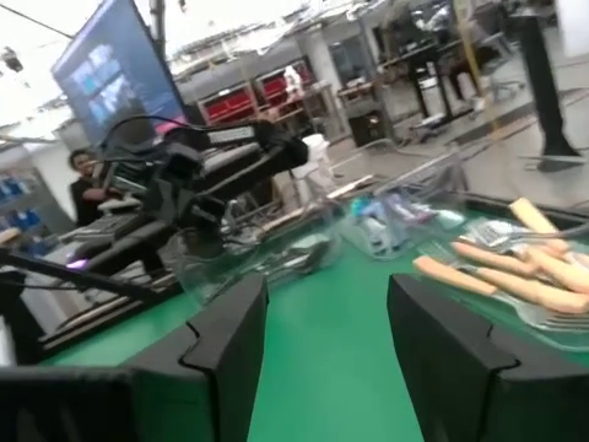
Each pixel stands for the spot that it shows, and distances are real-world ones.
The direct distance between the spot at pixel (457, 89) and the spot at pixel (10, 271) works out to 527 cm.
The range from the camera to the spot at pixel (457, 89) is 497 cm.
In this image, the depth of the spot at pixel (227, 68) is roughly 539 cm.
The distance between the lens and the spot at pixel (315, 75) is 551 cm.
